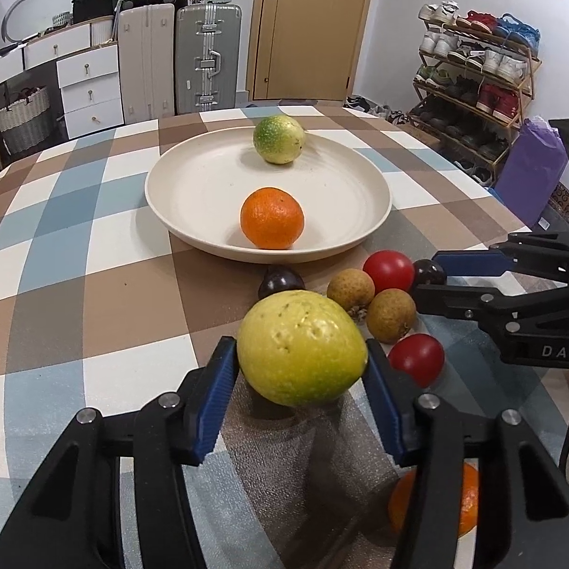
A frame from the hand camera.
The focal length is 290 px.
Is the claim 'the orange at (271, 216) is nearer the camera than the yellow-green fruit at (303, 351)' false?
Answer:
yes
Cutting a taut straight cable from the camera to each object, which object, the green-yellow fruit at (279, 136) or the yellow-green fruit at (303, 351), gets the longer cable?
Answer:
the green-yellow fruit
